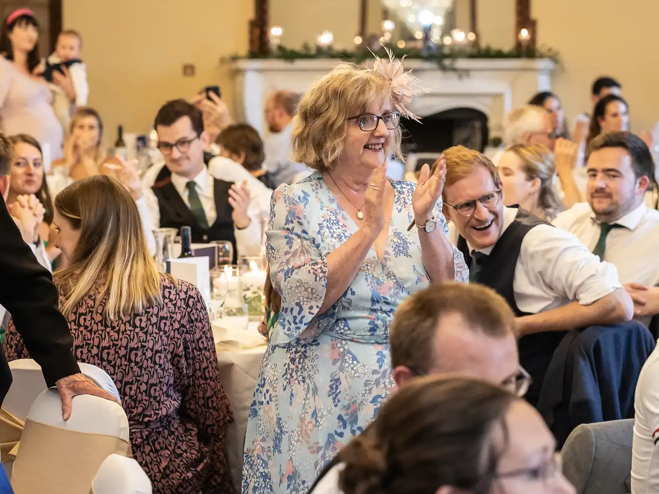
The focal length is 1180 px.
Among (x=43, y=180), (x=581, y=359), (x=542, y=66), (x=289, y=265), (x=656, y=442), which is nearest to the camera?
(x=656, y=442)

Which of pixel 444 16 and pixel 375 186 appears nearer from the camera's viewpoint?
pixel 375 186

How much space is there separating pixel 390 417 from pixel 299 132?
152 centimetres

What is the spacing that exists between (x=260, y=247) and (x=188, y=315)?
6.08 feet

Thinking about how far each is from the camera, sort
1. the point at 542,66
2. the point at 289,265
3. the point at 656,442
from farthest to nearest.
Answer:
the point at 542,66 > the point at 289,265 > the point at 656,442

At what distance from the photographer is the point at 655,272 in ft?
13.6

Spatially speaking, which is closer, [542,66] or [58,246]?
[58,246]

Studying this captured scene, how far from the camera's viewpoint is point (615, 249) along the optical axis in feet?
14.0

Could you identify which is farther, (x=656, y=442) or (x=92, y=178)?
(x=92, y=178)

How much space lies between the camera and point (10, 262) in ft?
9.03

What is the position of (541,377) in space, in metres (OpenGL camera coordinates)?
(0.65, -0.40, -3.57)

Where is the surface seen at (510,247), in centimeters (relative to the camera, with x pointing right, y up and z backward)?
(55, 0, -357)

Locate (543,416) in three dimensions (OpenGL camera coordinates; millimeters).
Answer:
(605, -481, -3293)

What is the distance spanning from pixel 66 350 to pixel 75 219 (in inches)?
31.3

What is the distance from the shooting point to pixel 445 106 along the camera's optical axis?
10.8 metres

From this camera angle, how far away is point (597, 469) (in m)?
2.34

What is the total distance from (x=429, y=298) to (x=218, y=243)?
3.04 metres

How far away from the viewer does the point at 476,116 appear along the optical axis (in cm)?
1101

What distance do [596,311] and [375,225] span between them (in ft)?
3.65

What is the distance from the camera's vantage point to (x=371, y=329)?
268 centimetres

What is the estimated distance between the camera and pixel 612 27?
10.6 meters

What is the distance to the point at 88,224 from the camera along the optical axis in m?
3.25

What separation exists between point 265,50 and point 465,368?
30.7ft
